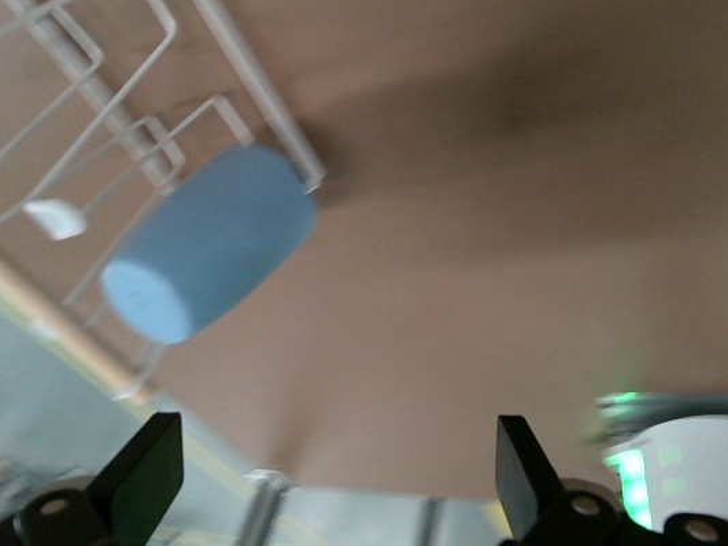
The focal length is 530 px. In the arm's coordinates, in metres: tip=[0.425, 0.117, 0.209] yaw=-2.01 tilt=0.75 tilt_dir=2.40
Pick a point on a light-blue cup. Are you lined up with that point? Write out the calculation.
Light-blue cup: pixel (207, 244)
Spot straight below the gripper: (448, 80)
Error right in the image ≈ -0.104 m
Error up in the image ≈ -0.042 m
Image right, in the arm's axes = (cos(yaw), sin(yaw)) = (cos(-2.01), sin(-2.01)) = (-0.425, -0.905)
Image up, in the arm's axes = (-sin(yaw), cos(yaw)) = (0.905, -0.425)
Move = error right · image right + error up · image up = -0.104 · (-0.425, -0.905) + (-0.042) · (0.905, -0.425) = (0.006, 0.112) m
Goal = tip + move = (0.425, 0.117) + (0.006, 0.112) = (0.431, 0.229) m
Distance to move = √(0.006² + 0.112²) = 0.112 m
Lined up (within 0.02 m)? 0.112 ≥ 0.02, so no
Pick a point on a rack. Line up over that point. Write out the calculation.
Rack: pixel (98, 39)
Spot straight below the gripper: (448, 80)
Error right in the image ≈ -0.230 m
Error up in the image ≈ 0.003 m
Image right, in the arm's axes = (cos(yaw), sin(yaw)) = (cos(-2.01), sin(-2.01)) = (-0.425, -0.905)
Image up, in the arm's axes = (-sin(yaw), cos(yaw)) = (0.905, -0.425)
Move = error right · image right + error up · image up = -0.230 · (-0.425, -0.905) + 0.003 · (0.905, -0.425) = (0.100, 0.207) m
Goal = tip + move = (0.425, 0.117) + (0.100, 0.207) = (0.525, 0.324) m
Distance to move = √(0.100² + 0.207²) = 0.230 m
Lined up already (within 0.02 m)? 0.230 ≥ 0.02, so no
